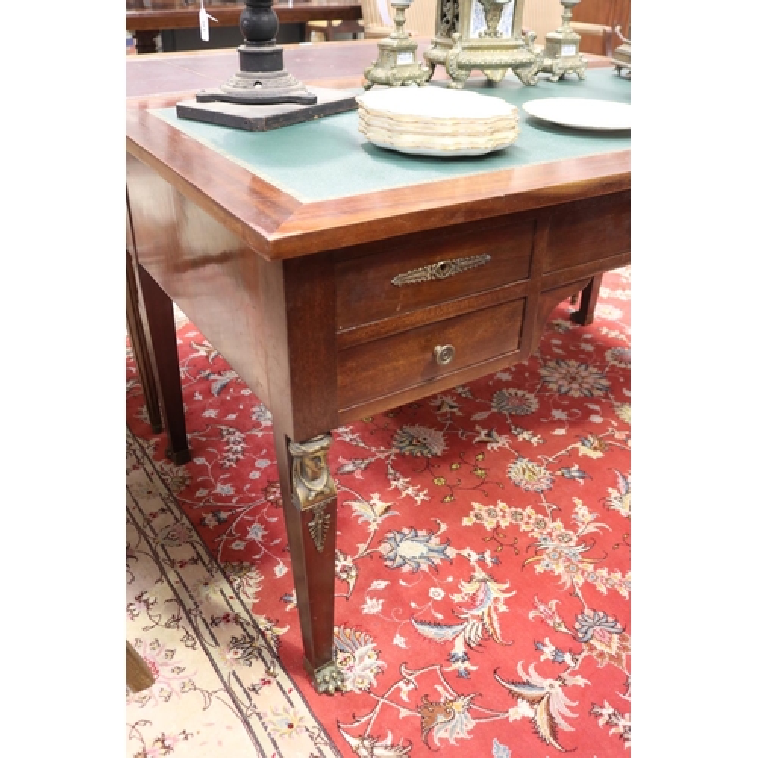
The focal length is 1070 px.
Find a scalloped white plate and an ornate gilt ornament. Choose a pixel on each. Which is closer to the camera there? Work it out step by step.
Scalloped white plate: at (582, 112), depth ≈ 196.9 cm
Ornate gilt ornament: at (314, 484), depth ≈ 171.3 cm
Comparison: 171.3 < 196.9
Answer: ornate gilt ornament
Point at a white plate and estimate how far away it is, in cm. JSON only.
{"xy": [435, 103], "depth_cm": 182.0}
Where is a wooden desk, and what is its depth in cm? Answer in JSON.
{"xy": [349, 284], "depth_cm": 155.4}
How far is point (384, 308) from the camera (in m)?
1.609
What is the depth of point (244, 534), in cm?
226.3
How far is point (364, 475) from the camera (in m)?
2.474
